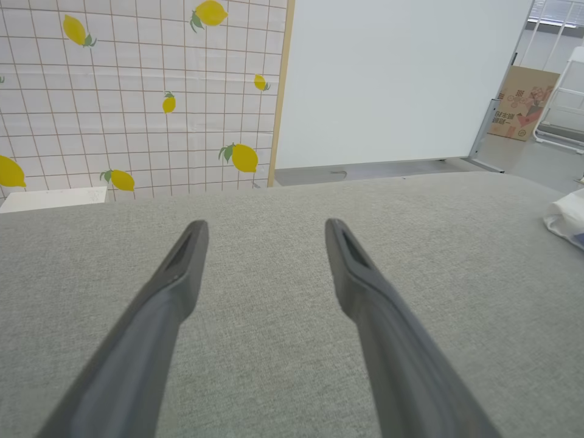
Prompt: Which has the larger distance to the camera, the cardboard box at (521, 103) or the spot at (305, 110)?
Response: cardboard box at (521, 103)

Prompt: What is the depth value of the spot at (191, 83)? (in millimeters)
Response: 677

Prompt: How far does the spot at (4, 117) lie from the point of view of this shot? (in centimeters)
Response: 53.9

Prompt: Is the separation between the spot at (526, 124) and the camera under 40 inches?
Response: no

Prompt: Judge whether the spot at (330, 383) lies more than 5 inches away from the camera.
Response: yes

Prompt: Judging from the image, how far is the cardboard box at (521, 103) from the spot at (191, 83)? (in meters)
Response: 2.575

